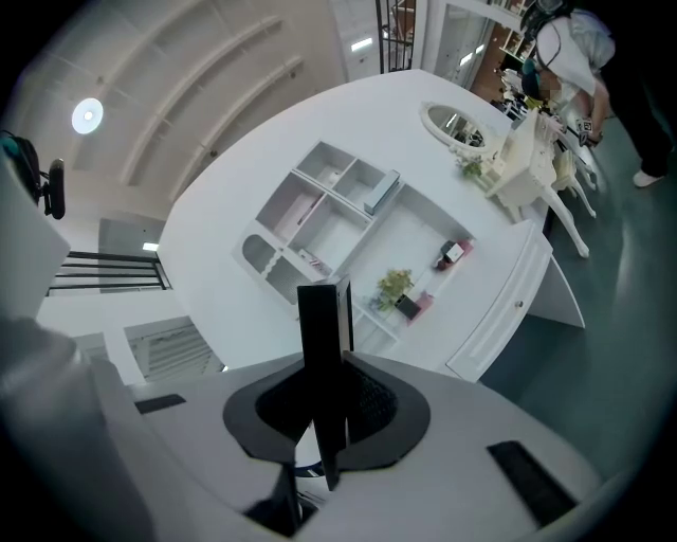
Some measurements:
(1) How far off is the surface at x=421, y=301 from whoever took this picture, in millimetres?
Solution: 885 millimetres
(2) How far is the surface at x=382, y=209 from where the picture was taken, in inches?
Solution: 31.8 inches
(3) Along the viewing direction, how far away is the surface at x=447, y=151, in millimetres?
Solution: 940 millimetres
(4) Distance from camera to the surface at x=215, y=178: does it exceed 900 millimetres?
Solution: Yes
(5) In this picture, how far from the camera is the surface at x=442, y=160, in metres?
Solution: 0.951 metres
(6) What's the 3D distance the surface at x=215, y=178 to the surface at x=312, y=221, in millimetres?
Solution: 1555 millimetres
